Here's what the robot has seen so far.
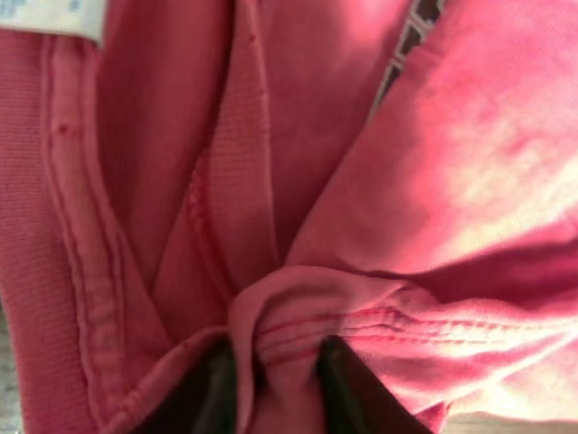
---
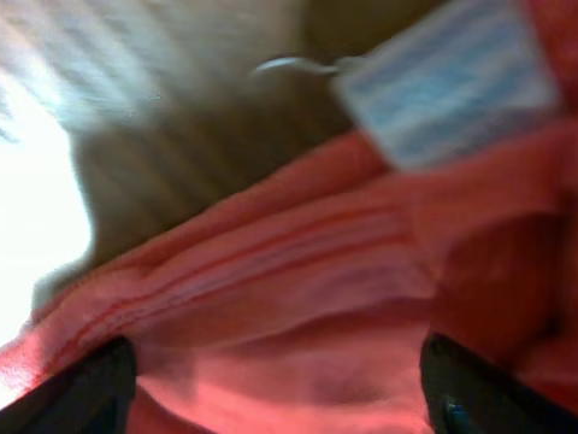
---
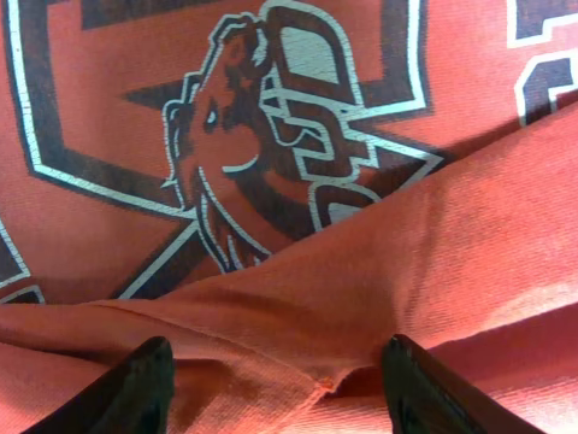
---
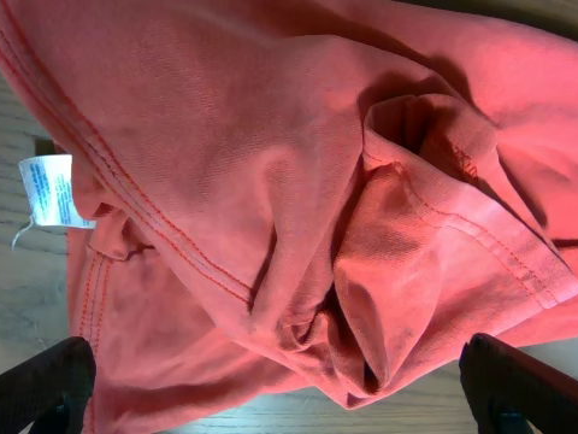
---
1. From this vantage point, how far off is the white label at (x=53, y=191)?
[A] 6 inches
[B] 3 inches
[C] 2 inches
[A]
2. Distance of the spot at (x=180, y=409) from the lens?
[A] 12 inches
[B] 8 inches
[B]
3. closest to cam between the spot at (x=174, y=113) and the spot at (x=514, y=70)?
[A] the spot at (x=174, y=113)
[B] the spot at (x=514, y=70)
[A]
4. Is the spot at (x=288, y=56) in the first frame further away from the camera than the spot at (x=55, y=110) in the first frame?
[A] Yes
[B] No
[A]
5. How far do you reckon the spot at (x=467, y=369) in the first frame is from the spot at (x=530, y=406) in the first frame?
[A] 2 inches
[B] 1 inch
[A]
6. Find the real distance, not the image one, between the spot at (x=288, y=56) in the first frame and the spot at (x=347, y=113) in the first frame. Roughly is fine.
1 inch
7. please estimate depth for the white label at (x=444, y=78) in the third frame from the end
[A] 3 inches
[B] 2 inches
[A]
